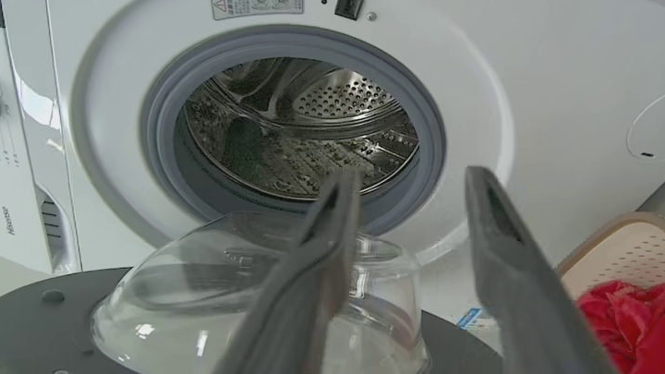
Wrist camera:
Between the spot at x=103, y=54 and the spot at x=543, y=173, how much farther out is the latter? Tell me briefly. Answer: Roughly 72 millimeters farther from the camera.
From where the camera is, is the spot at x=109, y=29 the more distant one compared to the spot at x=436, y=199? (Y/N) Answer: N.
How far away from the viewer does the spot at x=620, y=137 sit? Answer in a sentence. Answer: It's roughly 480 millimeters from the lens.
please estimate depth for the spot at x=60, y=112
Tell me briefly. Answer: Roughly 495 millimeters from the viewpoint.
Looking at this photo, what's the depth of the spot at x=450, y=66? Tell me briefly. Answer: Close to 446 millimeters.
The spot at x=436, y=199 and the spot at x=620, y=137: distance? Tell me briefly. Answer: About 233 millimeters apart.
